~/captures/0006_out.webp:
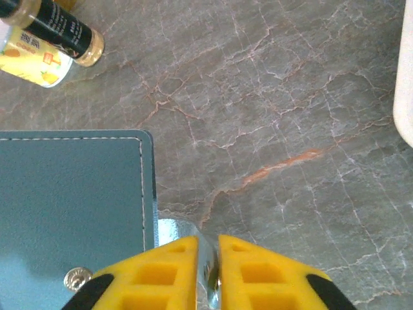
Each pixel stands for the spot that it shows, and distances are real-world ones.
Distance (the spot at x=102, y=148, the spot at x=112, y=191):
16 millimetres
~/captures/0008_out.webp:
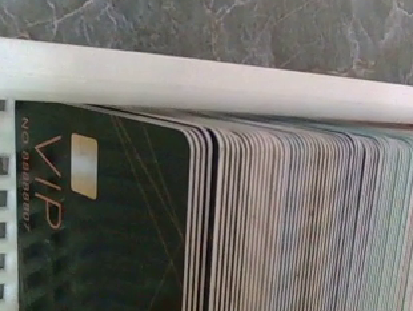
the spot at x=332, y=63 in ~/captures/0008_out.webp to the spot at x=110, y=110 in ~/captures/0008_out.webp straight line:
93 millimetres
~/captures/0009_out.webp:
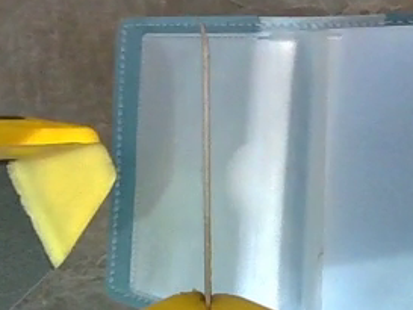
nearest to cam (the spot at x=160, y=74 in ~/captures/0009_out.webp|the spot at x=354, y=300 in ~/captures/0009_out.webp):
the spot at x=354, y=300 in ~/captures/0009_out.webp
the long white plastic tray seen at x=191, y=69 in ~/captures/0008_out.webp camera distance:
89 millimetres
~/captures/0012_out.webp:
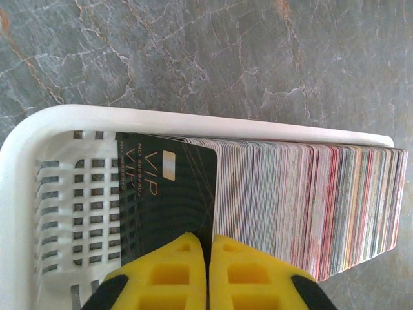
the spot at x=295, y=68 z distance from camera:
197 millimetres
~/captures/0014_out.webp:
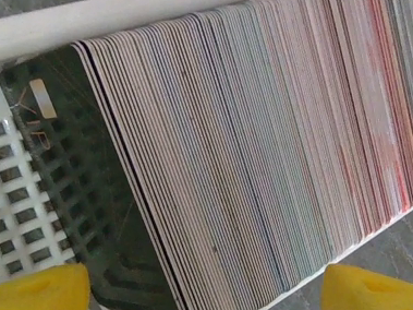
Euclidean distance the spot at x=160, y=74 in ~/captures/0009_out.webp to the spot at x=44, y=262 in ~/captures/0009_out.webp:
76 millimetres
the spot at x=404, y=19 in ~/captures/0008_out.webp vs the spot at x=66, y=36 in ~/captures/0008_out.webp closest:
the spot at x=66, y=36 in ~/captures/0008_out.webp
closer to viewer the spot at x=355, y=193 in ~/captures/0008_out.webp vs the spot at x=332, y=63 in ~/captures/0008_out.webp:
the spot at x=355, y=193 in ~/captures/0008_out.webp
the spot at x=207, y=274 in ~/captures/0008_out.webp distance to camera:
81 millimetres
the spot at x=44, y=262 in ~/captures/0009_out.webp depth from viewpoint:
180 millimetres
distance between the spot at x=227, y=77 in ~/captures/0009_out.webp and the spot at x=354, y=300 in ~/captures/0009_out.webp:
78 millimetres
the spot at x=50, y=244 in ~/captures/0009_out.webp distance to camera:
179 millimetres
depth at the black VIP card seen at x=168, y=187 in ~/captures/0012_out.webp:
96 millimetres
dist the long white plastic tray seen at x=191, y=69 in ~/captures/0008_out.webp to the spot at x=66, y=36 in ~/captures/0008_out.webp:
42 millimetres
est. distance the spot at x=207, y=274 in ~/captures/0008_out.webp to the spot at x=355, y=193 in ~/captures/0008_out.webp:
32 millimetres
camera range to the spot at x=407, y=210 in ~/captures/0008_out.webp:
103 millimetres
